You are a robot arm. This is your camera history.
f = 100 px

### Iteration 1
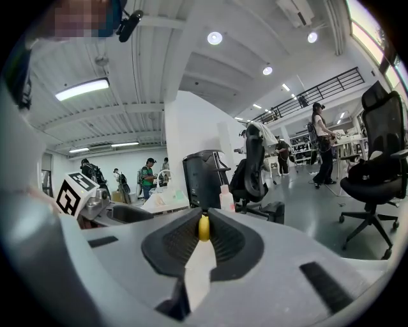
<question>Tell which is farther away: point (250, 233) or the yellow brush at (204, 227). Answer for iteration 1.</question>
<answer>The yellow brush at (204, 227)</answer>

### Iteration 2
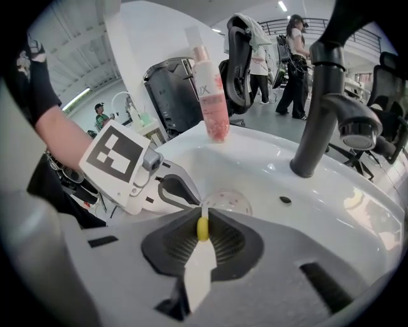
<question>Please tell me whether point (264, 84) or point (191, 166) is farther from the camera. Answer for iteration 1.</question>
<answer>Point (264, 84)</answer>

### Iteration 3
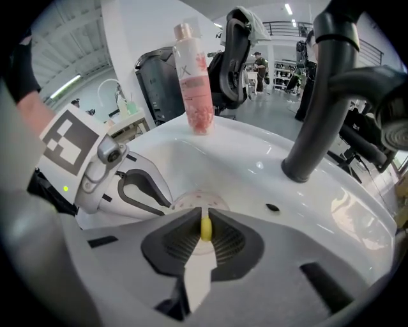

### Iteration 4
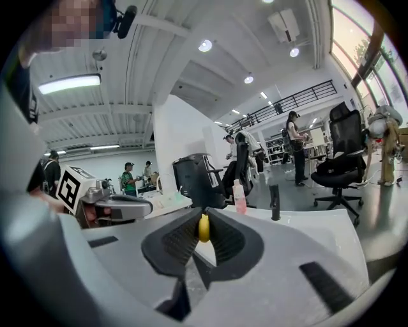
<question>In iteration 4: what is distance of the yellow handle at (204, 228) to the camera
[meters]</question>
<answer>0.09 m</answer>
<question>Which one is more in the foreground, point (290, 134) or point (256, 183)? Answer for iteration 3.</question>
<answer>Point (256, 183)</answer>
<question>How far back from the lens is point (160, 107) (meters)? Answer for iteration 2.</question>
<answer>1.22 m</answer>
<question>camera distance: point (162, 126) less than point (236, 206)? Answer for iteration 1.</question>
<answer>No</answer>
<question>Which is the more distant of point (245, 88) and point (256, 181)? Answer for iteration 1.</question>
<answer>Point (245, 88)</answer>
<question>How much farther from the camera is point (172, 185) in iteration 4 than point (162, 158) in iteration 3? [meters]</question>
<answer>1.58 m</answer>
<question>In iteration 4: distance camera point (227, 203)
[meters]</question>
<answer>1.63 m</answer>
